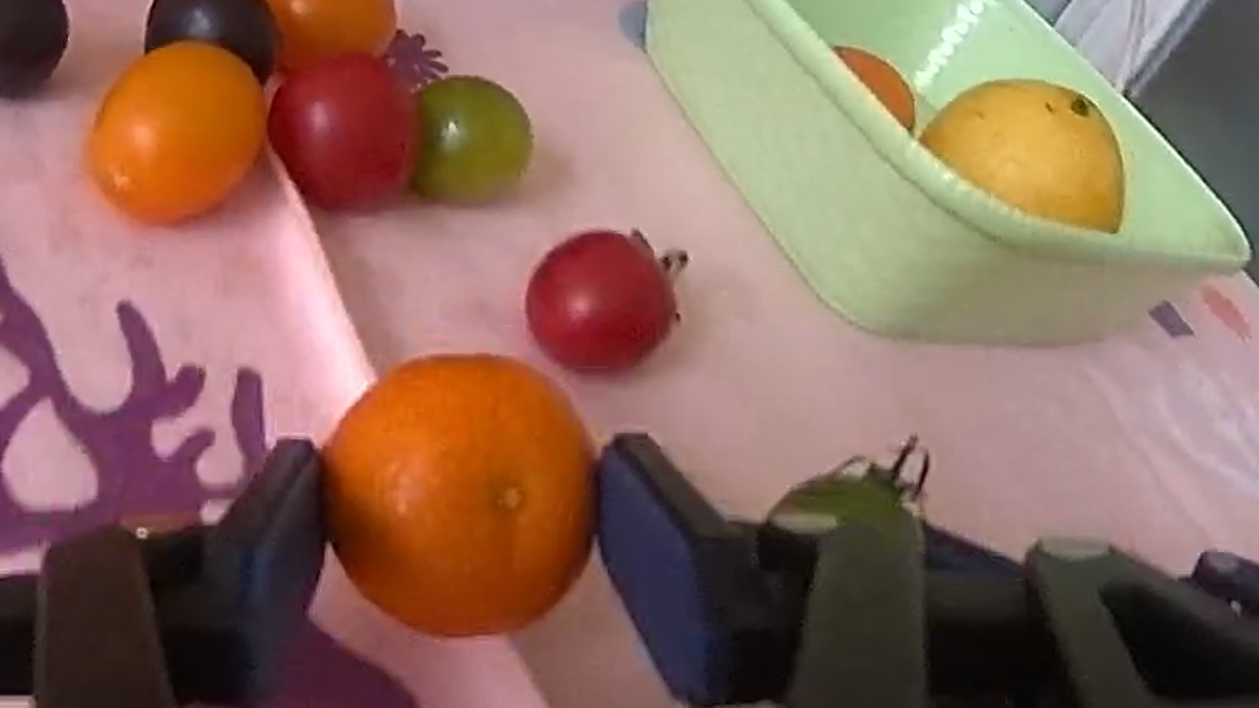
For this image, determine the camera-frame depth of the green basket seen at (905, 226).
The green basket seen at (905, 226) sits about 26.5 centimeters away.
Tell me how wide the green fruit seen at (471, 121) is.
It's about 2.3 centimeters across.
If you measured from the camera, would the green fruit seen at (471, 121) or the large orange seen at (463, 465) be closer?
Closer: the large orange
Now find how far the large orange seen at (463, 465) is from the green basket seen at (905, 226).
Roughly 15.9 centimeters.
